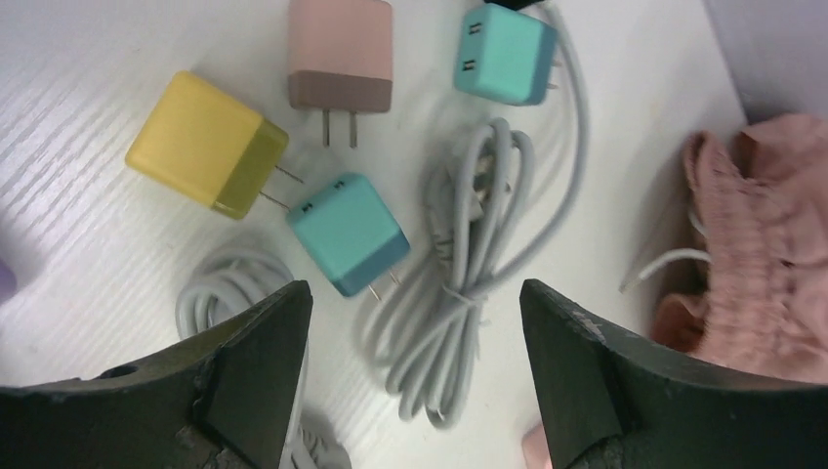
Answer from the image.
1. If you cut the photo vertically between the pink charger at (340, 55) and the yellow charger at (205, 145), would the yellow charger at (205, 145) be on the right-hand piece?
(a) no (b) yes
(a) no
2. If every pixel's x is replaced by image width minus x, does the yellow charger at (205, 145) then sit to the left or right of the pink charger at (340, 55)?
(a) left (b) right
(b) right
